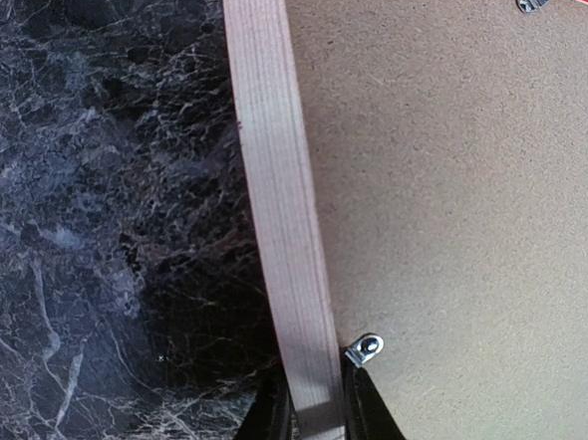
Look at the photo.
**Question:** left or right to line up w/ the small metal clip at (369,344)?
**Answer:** right

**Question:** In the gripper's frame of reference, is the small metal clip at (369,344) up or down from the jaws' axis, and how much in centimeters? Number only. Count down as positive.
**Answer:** -0.2

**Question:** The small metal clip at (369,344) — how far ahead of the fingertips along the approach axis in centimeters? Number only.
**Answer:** 1.4

